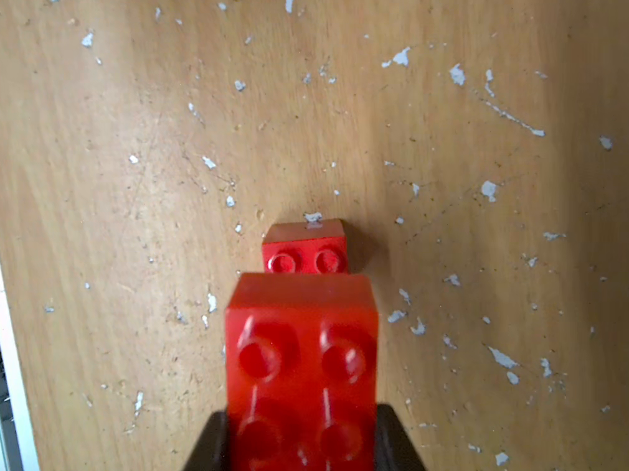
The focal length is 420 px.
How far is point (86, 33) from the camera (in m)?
0.190
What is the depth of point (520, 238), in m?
0.188
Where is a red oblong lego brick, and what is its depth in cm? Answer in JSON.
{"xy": [302, 323], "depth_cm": 8.2}
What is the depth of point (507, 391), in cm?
19.4
